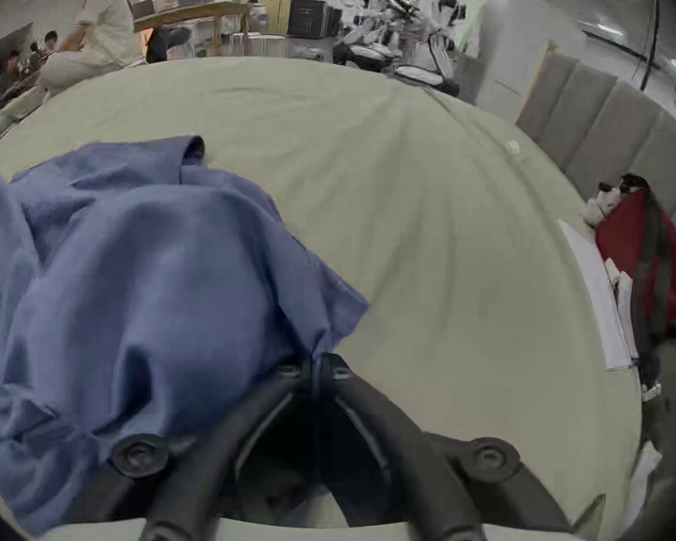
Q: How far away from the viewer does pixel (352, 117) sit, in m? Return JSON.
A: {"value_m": 0.297}
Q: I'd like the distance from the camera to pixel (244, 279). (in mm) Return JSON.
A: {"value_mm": 109}
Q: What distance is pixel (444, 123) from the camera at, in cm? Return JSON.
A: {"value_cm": 37.1}
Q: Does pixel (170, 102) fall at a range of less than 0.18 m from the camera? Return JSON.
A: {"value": false}
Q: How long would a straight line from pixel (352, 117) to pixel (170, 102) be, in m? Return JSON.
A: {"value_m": 0.296}
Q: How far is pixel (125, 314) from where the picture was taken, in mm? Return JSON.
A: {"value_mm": 86}
